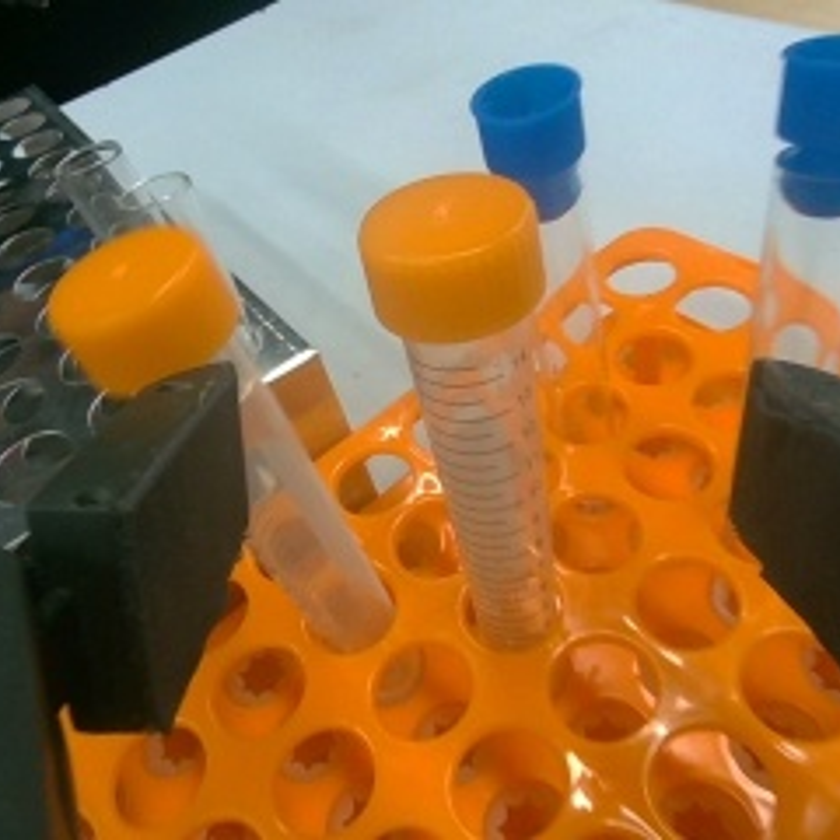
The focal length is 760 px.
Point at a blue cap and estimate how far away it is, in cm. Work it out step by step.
Pixel: (526, 99)
Edges: (484, 146), (581, 138)
Span in pixels = sqrt((581 - 484)^2 + (146 - 138)^2) = 97 px
Actual span: about 1.4 cm
Depth = focal length * actual span / span in pixels = 760 * 1.4 / 97 = 11.0 cm
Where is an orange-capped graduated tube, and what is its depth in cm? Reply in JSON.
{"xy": [141, 309], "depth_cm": 8.6}
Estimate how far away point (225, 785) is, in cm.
13.2
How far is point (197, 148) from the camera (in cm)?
40.5
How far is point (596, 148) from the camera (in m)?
0.332
